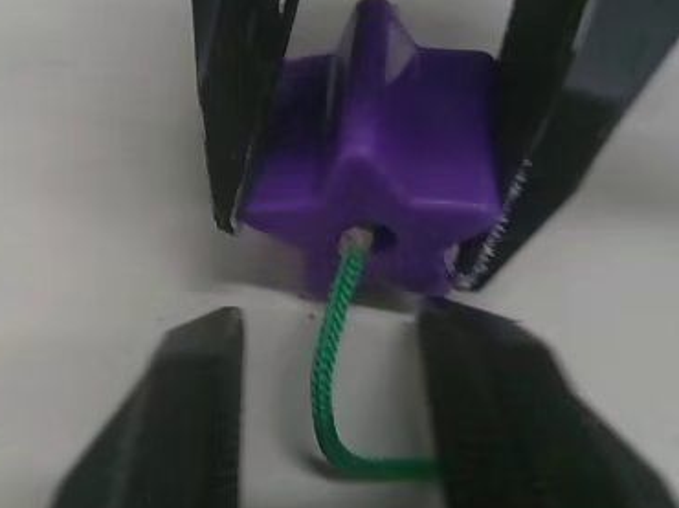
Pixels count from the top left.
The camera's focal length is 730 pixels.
1. Locate a purple block with one point.
(375, 169)
2. How much is the distance from point (362, 98) to point (265, 30) (inches)?
I'd say 0.5 inches.
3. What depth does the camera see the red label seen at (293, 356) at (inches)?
I don't see a red label.
